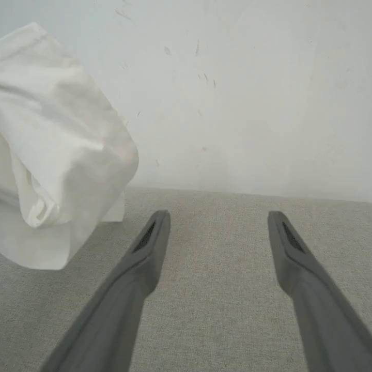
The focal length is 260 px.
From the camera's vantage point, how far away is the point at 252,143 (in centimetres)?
58.7

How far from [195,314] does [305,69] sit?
48.1 centimetres

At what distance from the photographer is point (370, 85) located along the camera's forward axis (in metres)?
0.467

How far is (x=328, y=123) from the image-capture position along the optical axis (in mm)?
523

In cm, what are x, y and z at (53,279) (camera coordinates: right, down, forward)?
(-16.5, 11.7, 34.0)

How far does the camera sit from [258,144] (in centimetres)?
58.5

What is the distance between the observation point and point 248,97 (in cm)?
53.2

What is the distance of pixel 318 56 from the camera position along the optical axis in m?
0.461

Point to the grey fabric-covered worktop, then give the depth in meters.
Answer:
[356,258], 0.340 meters

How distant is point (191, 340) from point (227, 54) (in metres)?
0.489

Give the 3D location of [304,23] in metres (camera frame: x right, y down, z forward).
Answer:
(0.217, -0.302, 0.439)

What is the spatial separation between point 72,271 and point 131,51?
434mm

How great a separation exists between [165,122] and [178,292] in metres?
0.407

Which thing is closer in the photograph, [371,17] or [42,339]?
[42,339]

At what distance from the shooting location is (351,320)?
5.6cm

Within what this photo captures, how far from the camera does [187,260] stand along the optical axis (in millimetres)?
353

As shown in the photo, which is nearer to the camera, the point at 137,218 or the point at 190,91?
the point at 137,218

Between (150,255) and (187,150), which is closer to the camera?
(150,255)
